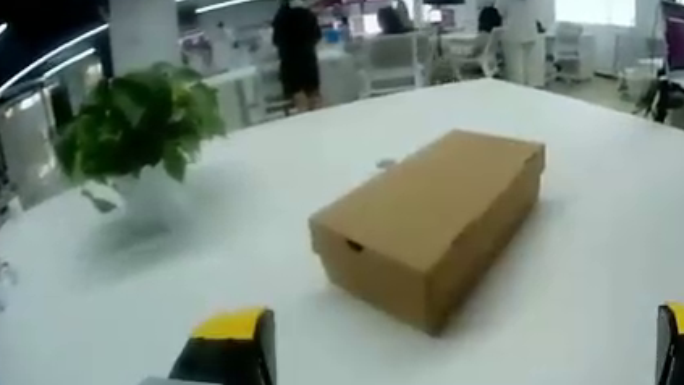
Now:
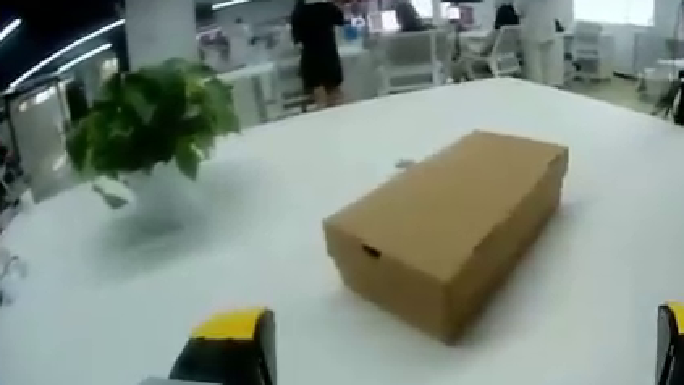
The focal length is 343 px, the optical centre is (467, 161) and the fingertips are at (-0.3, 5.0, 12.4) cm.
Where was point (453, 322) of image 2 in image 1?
[437, 312]
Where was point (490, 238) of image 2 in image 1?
[467, 233]
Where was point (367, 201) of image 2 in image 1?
[350, 199]
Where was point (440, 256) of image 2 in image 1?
[421, 249]
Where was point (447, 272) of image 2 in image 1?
[427, 263]
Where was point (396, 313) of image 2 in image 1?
[381, 306]
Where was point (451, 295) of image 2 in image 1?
[432, 286]
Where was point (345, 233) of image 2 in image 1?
[329, 229]
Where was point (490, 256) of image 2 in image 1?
[468, 250]
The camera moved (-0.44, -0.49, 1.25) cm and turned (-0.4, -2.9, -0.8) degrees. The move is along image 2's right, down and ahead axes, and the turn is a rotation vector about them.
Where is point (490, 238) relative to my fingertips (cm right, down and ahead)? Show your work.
Same point in image 1: (467, 233)
Lens distortion: small
With the camera's turn undone = (467, 233) rotated by (0.4, 2.9, 0.8) degrees = (483, 231)
Disparity in x = 483 - 490 = -7 px, too small to triangulate
Depth ≈ 29.9 cm
Right of the camera ≈ 2.1 cm
Down from the camera ≈ 6.9 cm
From the fingertips = (right, down, depth) - fingertips = (2.1, 6.9, 29.9) - (-0.3, 5.0, 12.4) = (2.4, 1.9, 17.5) cm
Would closing now pinch that exact spot? no
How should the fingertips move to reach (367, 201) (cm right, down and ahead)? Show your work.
Same point in image 1: (350, 199)
Lens distortion: small
With the camera's turn undone = (350, 199) rotated by (0.4, 2.9, 0.8) degrees = (369, 195)
Disparity in y = 195 - 201 = -6 px, too small to triangulate
Depth ≈ 35.2 cm
Right of the camera ≈ -10.6 cm
Down from the camera ≈ 4.3 cm
From the fingertips = (right, down, depth) - fingertips = (-10.6, 4.3, 35.2) - (-0.3, 5.0, 12.4) = (-10.3, -0.7, 22.8) cm
Would closing now pinch that exact spot? no
